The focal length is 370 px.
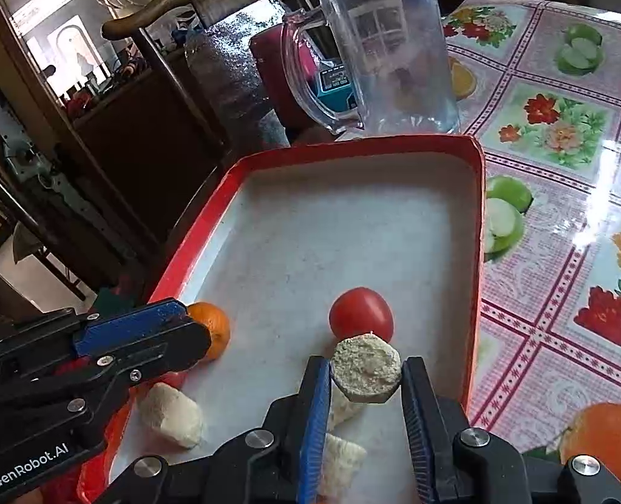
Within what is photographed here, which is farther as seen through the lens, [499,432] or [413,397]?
[499,432]

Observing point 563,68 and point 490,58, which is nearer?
point 563,68

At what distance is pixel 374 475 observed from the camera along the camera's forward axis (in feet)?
0.483

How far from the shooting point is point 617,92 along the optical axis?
0.229 metres

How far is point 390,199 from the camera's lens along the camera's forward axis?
0.259 m

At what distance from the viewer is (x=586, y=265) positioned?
0.171 m

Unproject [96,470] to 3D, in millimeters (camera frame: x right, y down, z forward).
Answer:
(-142, 133, 179)

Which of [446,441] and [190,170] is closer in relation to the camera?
[446,441]

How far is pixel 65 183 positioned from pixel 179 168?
0.380 m

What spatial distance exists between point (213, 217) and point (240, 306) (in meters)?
0.087

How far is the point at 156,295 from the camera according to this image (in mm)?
247

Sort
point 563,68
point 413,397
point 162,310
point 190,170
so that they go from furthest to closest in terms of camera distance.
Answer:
point 190,170 > point 563,68 > point 162,310 > point 413,397

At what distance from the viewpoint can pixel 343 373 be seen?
0.120 metres

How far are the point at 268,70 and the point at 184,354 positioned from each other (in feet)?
1.215

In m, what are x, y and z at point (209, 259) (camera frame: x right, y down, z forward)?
(-0.080, 0.005, 0.289)

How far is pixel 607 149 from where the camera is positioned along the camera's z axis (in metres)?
0.214

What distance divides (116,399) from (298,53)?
24.8cm

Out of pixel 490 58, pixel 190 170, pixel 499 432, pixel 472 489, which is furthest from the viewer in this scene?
pixel 190 170

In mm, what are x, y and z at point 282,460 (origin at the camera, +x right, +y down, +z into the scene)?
(-8, 46, 74)

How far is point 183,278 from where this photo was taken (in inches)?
10.58

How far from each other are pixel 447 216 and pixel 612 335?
12.8 cm

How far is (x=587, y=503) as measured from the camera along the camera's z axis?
4.4 centimetres

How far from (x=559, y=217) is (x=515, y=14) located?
28.0cm
